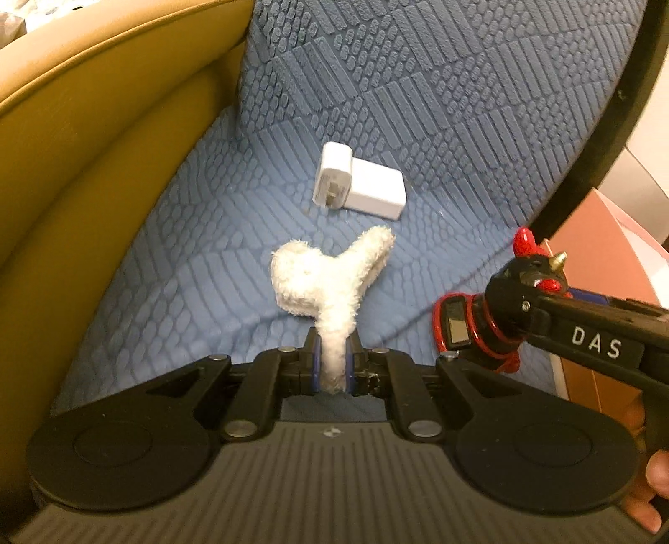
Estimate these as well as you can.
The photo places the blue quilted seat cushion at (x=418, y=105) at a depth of 261 millimeters.
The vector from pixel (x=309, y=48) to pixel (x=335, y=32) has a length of 29 millimeters.
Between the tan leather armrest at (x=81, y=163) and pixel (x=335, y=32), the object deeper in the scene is pixel (x=335, y=32).
